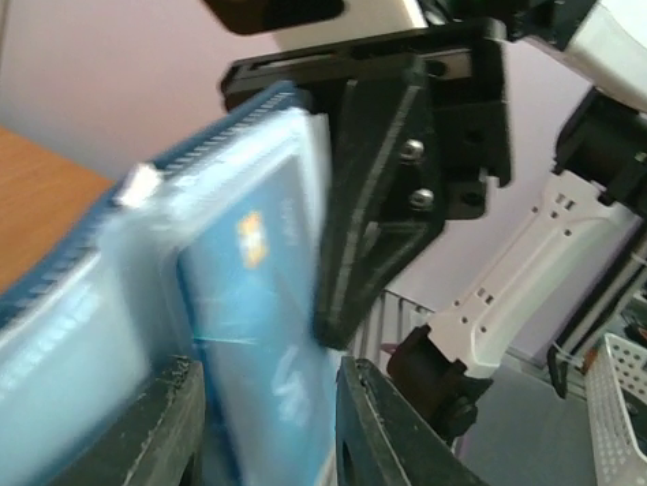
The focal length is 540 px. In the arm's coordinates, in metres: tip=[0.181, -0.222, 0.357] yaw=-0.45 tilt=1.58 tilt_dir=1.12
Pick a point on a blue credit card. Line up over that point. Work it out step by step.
Blue credit card: pixel (247, 270)
Going straight down, the gripper lands at: (239, 449)
Offset right in the image ≈ -0.009 m
Offset up in the image ≈ 0.019 m
Image right, in the arm's axes = (cos(yaw), sin(yaw)) = (cos(-0.45), sin(-0.45)) = (0.900, -0.435)
Image up, in the arm's axes = (-sin(yaw), cos(yaw)) = (0.435, 0.900)
Move = offset right × image right + offset up × image up = -0.009 × (0.900, -0.435) + 0.019 × (0.435, 0.900) = (0.000, 0.021) m
Target = tip + move = (0.181, -0.222) + (0.000, 0.021) = (0.181, -0.201) m
Length of the move = √(0.000² + 0.021²) = 0.021 m
Lined up to begin with (within 0.02 m)? 0.021 ≥ 0.02, so no
